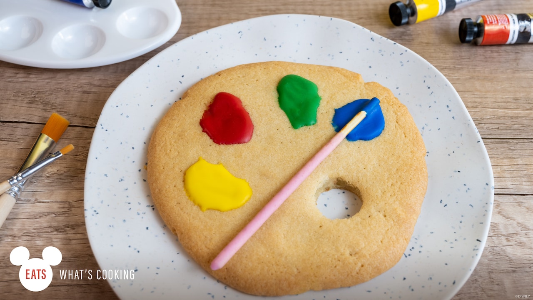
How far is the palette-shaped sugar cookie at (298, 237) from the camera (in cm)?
45.2
